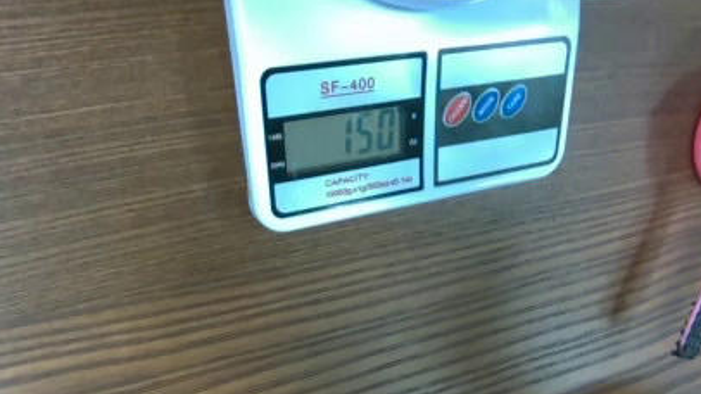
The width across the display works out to two centimetres.
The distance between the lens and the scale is twenty-one centimetres.
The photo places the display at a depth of twenty-one centimetres.
